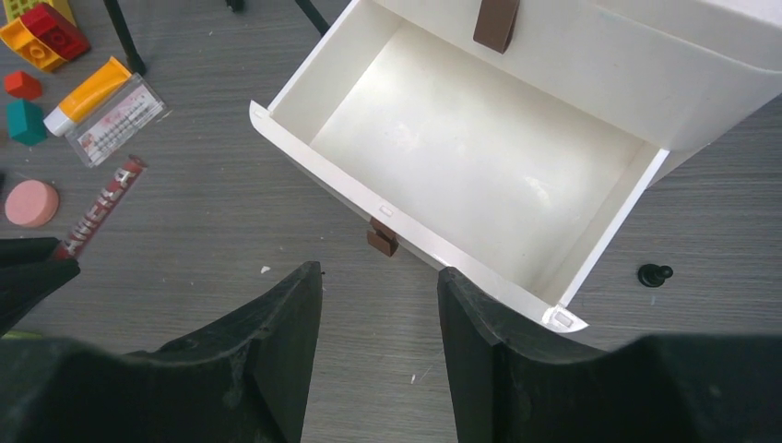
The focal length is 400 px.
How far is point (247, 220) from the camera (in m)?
0.432
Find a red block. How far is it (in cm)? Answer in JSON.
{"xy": [44, 22], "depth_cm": 47.9}
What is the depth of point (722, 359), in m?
0.033
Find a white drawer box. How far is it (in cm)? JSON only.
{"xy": [501, 177], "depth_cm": 31.2}
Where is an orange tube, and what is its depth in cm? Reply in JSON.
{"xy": [93, 91], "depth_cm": 49.0}
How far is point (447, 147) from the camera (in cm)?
32.5
